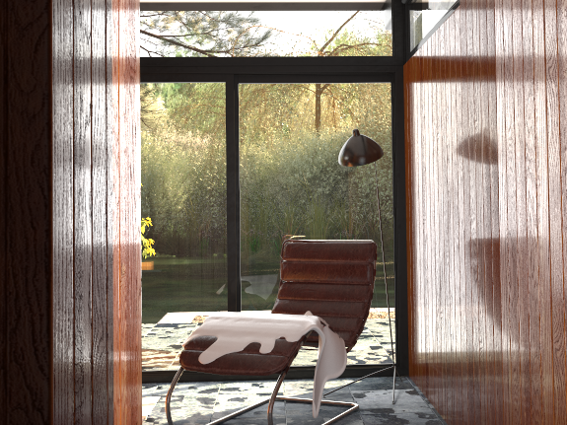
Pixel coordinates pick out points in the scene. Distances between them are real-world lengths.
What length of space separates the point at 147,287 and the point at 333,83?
5.72ft

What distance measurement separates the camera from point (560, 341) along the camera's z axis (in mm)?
2567

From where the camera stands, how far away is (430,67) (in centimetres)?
457

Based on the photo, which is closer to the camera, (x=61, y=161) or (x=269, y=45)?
(x=61, y=161)

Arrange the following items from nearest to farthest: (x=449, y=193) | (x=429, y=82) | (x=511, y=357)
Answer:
(x=511, y=357)
(x=449, y=193)
(x=429, y=82)

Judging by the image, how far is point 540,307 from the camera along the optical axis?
275 centimetres

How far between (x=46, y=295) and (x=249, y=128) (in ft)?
14.8

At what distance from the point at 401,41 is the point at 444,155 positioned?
150cm

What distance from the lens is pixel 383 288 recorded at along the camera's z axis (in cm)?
559

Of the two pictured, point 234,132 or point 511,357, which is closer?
point 511,357

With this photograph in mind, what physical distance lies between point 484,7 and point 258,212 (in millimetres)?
2522

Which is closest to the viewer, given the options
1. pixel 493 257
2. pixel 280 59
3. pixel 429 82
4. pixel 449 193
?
pixel 493 257

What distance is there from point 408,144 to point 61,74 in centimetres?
436

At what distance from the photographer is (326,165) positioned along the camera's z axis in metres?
5.57

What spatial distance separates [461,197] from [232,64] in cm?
216

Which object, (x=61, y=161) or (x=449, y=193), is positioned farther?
(x=449, y=193)

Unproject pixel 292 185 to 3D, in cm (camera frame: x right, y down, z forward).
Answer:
(6, -17, 558)

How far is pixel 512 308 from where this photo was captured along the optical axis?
309 centimetres

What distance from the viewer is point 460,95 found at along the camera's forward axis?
386 cm

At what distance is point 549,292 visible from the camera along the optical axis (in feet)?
8.71

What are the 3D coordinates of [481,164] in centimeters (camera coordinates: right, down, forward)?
(80, -19, 349)

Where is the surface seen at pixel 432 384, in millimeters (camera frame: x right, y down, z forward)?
(800, 919, 4708)

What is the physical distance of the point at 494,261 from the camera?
3.32m
